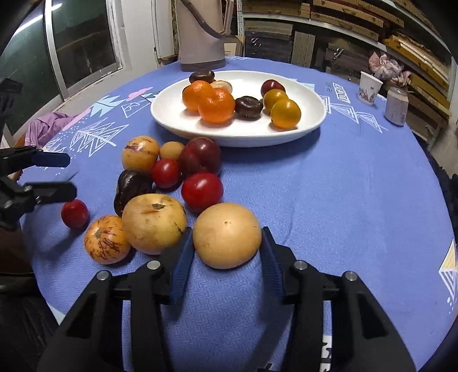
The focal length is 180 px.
the tan round fruit at (226, 231) how wide
Give it in mm.
=> 43
